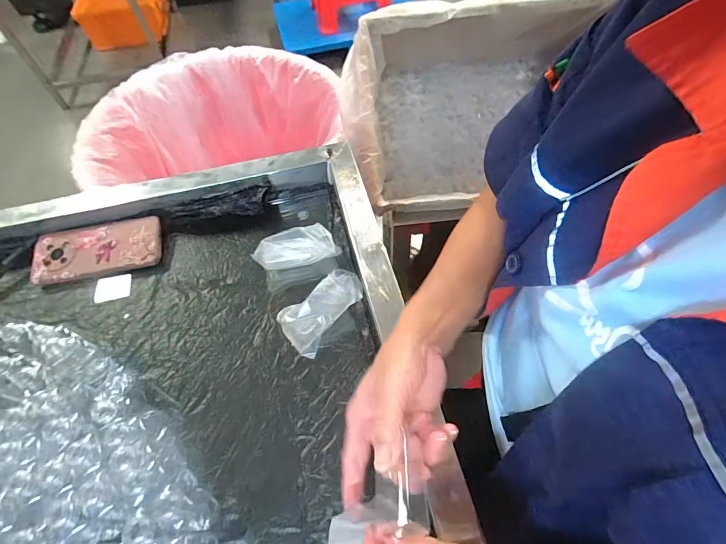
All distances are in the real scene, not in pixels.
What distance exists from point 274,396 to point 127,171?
66.0cm

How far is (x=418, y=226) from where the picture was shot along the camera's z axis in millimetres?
755

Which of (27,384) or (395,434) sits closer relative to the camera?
(395,434)

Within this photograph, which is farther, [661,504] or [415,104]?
[415,104]

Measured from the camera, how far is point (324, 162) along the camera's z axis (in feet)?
1.83

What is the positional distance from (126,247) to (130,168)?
39.9 centimetres

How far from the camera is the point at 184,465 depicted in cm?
38.2

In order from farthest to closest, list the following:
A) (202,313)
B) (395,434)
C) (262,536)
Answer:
1. (202,313)
2. (262,536)
3. (395,434)

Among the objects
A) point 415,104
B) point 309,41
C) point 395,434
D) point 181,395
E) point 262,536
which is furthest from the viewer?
point 309,41

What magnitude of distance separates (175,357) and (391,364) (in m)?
0.29

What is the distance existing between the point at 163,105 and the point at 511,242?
94.0 cm

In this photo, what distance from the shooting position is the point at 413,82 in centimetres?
89.4

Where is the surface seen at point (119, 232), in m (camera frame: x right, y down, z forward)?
(-0.340, -0.055, 0.533)

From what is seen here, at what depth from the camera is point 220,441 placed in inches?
15.80

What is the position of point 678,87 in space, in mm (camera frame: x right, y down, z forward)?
(155, -91, 187)

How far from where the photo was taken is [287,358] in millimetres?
447

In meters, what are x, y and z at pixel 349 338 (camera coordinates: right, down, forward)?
(-0.016, 0.080, 0.455)

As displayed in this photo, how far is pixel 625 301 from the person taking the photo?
0.21m

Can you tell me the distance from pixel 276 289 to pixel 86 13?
101.25 inches

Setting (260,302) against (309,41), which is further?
(309,41)

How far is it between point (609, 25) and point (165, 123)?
0.97 metres

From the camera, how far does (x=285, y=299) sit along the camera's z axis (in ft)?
1.60

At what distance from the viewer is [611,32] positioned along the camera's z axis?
233mm
